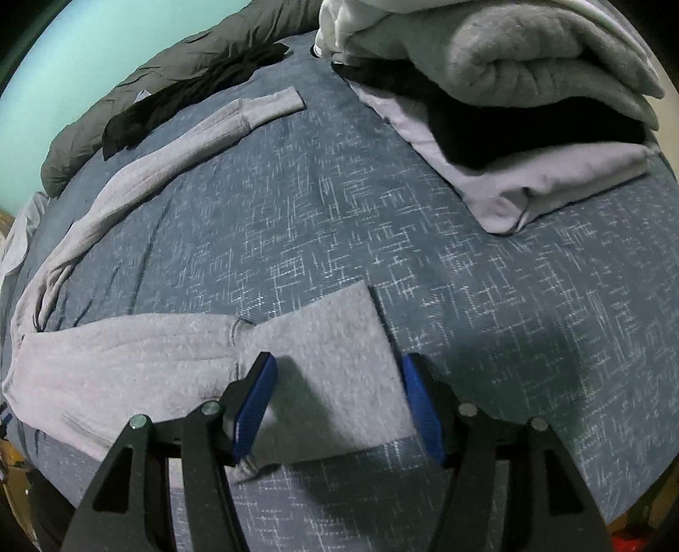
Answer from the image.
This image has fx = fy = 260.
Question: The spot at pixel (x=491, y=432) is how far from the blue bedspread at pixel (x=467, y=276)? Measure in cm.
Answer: 8.6 cm

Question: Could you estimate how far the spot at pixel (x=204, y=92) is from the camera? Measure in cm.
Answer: 41.2 cm

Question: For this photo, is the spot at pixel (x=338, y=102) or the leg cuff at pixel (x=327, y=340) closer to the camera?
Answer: The leg cuff at pixel (x=327, y=340)

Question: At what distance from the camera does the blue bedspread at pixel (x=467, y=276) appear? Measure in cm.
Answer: 12.8 cm

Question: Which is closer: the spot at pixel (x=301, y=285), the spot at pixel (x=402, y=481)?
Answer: The spot at pixel (x=402, y=481)

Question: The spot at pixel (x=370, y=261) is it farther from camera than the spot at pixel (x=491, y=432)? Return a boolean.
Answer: True

